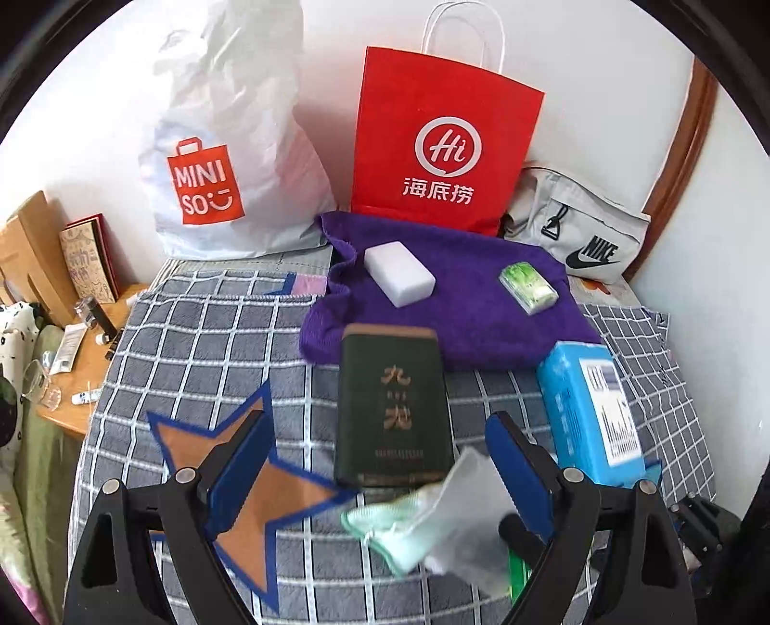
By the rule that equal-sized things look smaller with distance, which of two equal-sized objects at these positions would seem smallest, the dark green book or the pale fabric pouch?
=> The pale fabric pouch
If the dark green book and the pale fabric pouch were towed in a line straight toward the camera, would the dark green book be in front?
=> Yes
